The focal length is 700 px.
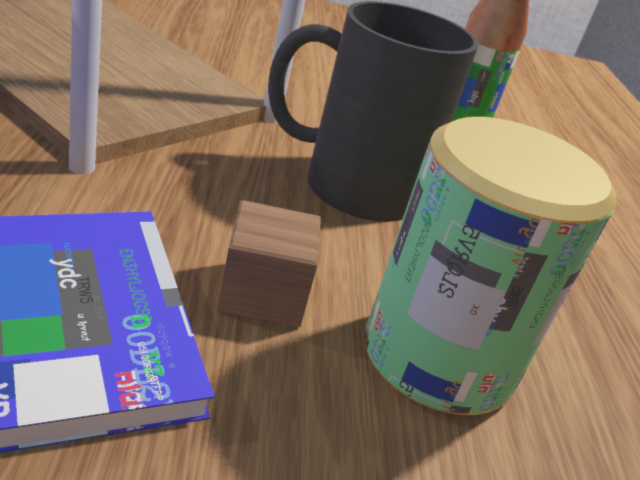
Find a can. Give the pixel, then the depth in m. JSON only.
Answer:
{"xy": [483, 261], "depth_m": 0.255}

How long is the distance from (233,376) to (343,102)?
6.82 inches

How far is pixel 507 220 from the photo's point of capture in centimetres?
24.4

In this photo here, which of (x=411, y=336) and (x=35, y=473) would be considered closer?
(x=35, y=473)

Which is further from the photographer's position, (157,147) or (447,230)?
(157,147)

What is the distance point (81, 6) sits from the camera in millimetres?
337

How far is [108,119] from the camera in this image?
42.5 cm

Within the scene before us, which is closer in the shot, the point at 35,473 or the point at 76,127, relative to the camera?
the point at 35,473

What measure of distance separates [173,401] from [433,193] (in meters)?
0.124

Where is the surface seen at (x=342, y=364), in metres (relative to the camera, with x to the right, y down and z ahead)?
(0.010, 0.056, 0.313)

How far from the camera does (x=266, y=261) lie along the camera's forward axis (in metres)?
0.304

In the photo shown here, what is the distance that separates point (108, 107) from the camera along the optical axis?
43.7cm

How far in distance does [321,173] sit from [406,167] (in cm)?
5.3

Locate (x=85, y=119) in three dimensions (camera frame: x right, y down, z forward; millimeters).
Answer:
(-125, -64, 372)

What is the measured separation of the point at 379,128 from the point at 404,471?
0.189 m

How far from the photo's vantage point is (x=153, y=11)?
0.626 metres

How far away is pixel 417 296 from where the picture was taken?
27.8 centimetres

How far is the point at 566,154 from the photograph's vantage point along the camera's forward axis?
27.9 centimetres
